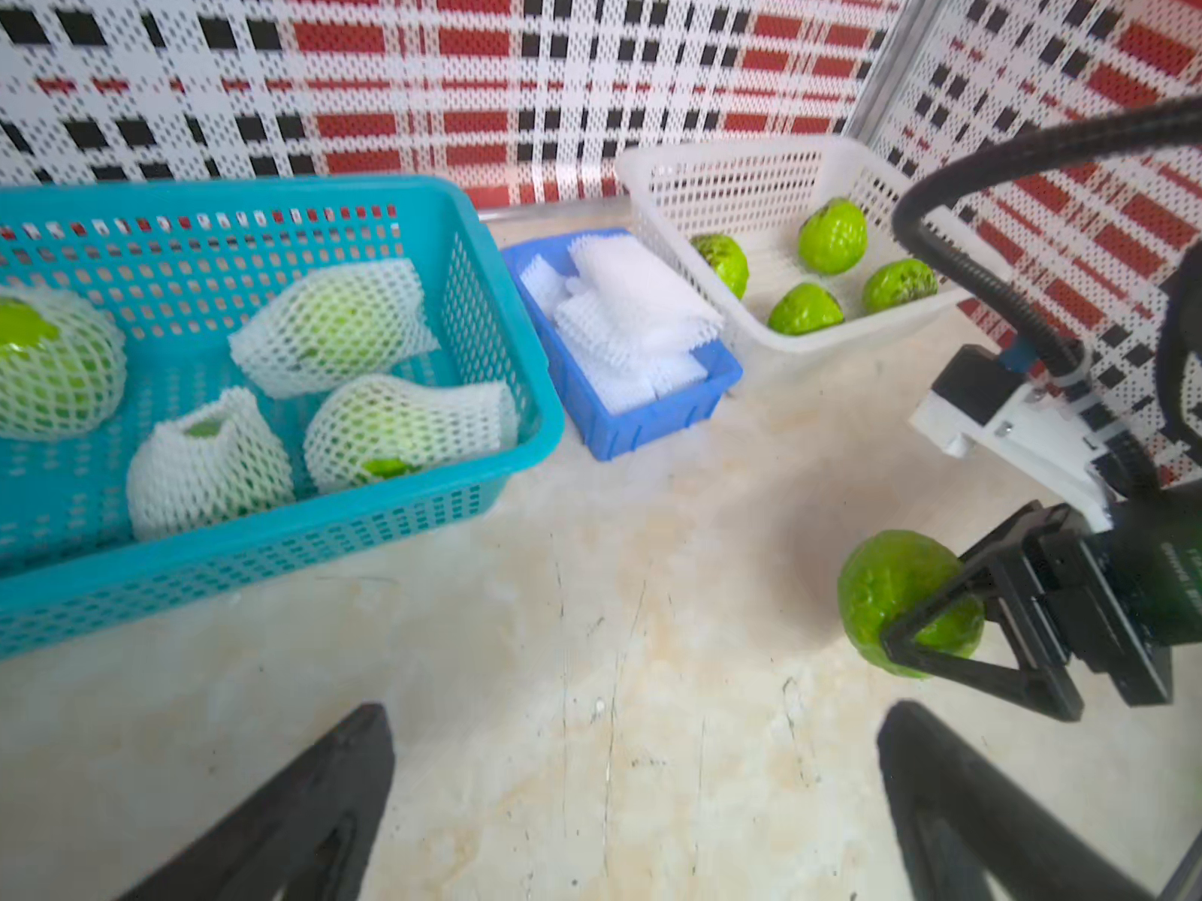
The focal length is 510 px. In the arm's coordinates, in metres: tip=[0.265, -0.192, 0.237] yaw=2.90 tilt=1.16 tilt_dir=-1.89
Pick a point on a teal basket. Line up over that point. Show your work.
Teal basket: at (198, 254)
Where the gripper would land: (552, 831)
Error right in the image ≈ -0.277 m
Error up in the image ≈ 0.292 m
Image right, in the arm's axes = (cos(yaw), sin(yaw)) = (cos(2.90), sin(2.90)) = (-0.971, 0.239)
Image up, in the arm's axes = (-sin(yaw), cos(yaw)) = (-0.239, -0.971)
Move = error right × image right + error up × image up = -0.277 × (-0.971, 0.239) + 0.292 × (-0.239, -0.971) = (0.199, -0.350) m
New position = tip + move = (0.265, -0.192) + (0.199, -0.350) = (0.464, -0.542) m
Length of the move = √(0.199² + (-0.350)²) = 0.403 m
Lined up already (within 0.02 m)? 0.403 ≥ 0.02, so no
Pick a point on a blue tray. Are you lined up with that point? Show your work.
Blue tray: at (614, 436)
Where the gripper would land: (552, 831)
Error right in the image ≈ 0.020 m
Error up in the image ≈ 0.221 m
Image right, in the arm's axes = (cos(yaw), sin(yaw)) = (cos(2.90), sin(2.90)) = (-0.971, 0.239)
Image up, in the arm's axes = (-sin(yaw), cos(yaw)) = (-0.239, -0.971)
Move = error right × image right + error up × image up = 0.020 × (-0.971, 0.239) + 0.221 × (-0.239, -0.971) = (-0.072, -0.210) m
New position = tip + move = (0.265, -0.192) + (-0.072, -0.210) = (0.193, -0.402) m
Length of the move = √((-0.072)² + (-0.210)²) = 0.222 m
Lined up (within 0.02 m)? 0.222 ≥ 0.02, so no
